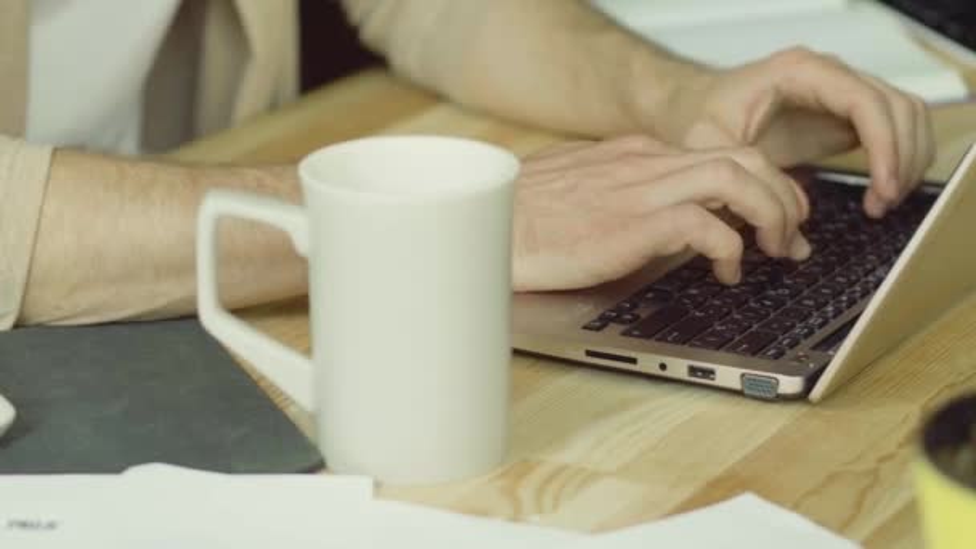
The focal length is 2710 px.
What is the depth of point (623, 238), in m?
1.207
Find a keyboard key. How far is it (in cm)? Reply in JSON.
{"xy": [657, 321], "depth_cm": 118.0}
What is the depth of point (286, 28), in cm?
156.6
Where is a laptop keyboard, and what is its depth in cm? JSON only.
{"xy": [776, 283], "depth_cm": 123.2}
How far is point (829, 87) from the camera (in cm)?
136.7
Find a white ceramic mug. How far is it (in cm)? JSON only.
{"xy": [390, 304], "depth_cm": 102.5}
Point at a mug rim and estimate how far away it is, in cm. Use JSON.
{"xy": [411, 196], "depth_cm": 101.3}
